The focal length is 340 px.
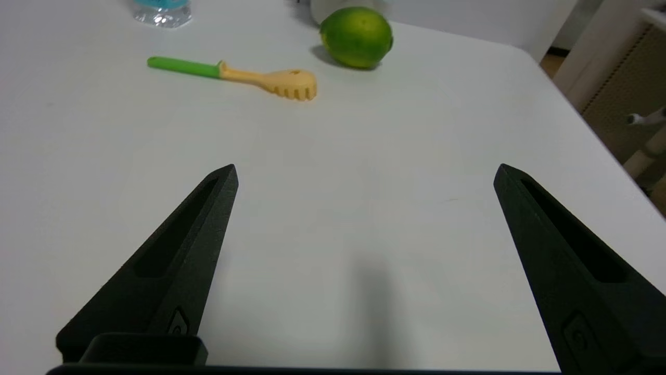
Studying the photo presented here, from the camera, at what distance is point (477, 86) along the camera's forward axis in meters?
0.454

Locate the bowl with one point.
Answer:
[324,5]

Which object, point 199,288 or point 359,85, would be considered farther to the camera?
point 359,85

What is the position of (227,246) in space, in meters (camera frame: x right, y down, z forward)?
(-0.065, 0.032, 0.203)

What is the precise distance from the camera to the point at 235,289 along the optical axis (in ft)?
0.600

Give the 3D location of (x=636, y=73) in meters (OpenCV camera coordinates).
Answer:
(1.054, -0.415, 1.180)

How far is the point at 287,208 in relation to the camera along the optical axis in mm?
234

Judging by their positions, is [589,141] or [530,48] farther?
[530,48]

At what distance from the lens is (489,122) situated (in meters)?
0.385

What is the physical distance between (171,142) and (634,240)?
1.245ft

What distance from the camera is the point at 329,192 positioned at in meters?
0.253

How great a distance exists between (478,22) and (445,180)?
43.1cm

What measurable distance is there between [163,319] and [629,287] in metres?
0.103

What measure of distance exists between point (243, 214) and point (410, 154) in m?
0.164

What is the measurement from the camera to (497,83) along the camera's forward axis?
471 mm

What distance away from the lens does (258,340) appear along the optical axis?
6.52 inches

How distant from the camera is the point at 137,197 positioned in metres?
0.218

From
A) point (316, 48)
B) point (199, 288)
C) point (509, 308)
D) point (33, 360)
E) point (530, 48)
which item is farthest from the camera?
point (530, 48)
